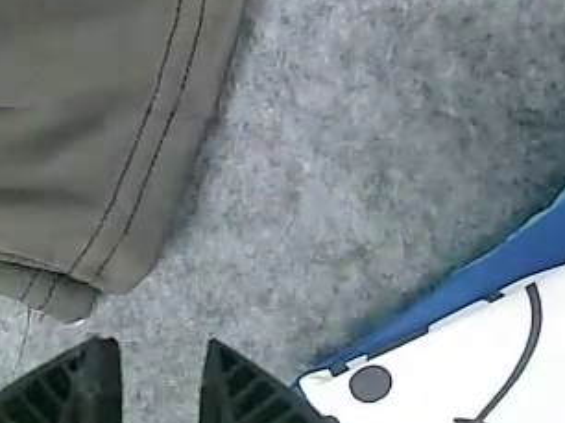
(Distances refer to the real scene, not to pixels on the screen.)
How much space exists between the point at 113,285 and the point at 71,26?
0.08m

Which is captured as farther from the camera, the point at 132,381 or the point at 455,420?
the point at 132,381

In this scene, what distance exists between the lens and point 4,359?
0.823ft

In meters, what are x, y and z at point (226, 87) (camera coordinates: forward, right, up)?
(0.248, -0.017, 0.037)

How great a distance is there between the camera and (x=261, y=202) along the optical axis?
0.26 metres

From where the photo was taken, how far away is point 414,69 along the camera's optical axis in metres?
0.26

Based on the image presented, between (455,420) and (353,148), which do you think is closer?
(455,420)

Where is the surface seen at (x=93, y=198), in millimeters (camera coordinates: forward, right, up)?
(246, -57, 4)

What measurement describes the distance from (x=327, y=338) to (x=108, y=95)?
10.4 cm

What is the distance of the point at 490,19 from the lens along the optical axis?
0.26 m

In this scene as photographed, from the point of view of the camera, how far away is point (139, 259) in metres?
0.25

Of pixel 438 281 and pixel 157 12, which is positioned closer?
pixel 157 12

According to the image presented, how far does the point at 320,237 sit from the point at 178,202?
4.6 centimetres

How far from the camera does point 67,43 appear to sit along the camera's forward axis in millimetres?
237

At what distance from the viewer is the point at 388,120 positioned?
0.852ft

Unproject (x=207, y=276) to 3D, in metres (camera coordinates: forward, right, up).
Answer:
(0.258, -0.023, -0.020)

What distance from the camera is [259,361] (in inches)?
10.47

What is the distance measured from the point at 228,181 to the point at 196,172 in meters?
0.01

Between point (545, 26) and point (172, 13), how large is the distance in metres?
0.11

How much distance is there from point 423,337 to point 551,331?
0.03 m

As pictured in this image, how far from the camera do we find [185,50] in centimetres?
24.4
